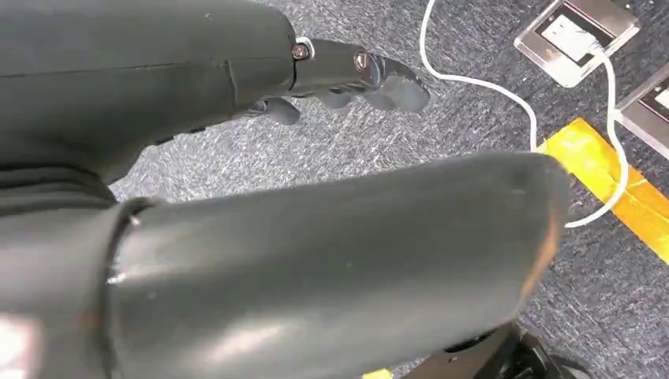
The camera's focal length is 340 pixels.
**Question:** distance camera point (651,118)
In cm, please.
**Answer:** ~34.8 cm

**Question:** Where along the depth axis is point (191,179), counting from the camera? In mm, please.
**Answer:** ~708 mm

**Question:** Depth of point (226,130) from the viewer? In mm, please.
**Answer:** ~654 mm

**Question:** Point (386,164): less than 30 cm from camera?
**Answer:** no

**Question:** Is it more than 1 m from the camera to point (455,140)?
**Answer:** no

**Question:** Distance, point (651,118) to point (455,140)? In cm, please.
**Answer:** ~19.8 cm

